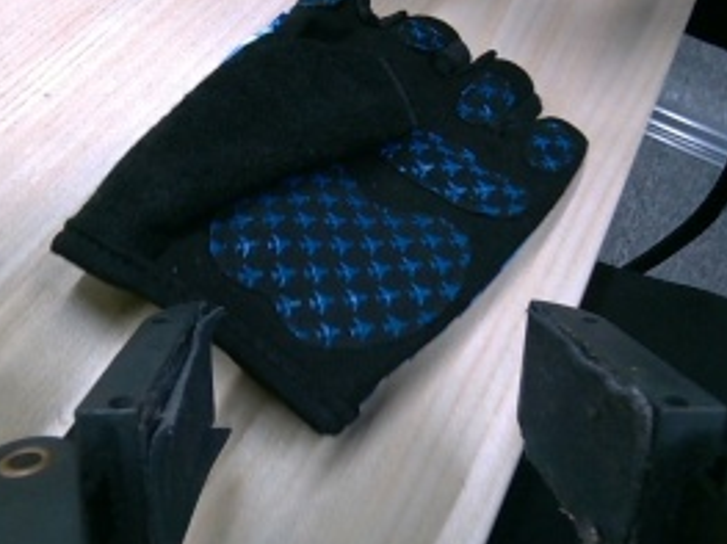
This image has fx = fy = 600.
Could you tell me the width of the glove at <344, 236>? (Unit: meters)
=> 0.08 m
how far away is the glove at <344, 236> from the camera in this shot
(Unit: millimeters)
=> 128 mm
